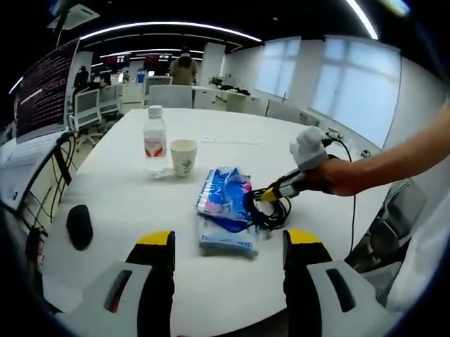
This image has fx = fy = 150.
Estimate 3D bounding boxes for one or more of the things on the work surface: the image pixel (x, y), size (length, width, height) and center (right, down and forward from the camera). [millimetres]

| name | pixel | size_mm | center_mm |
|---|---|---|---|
| blue tissue pack | [220, 199] | [146, 104, 52] | [3, 56, 312] |

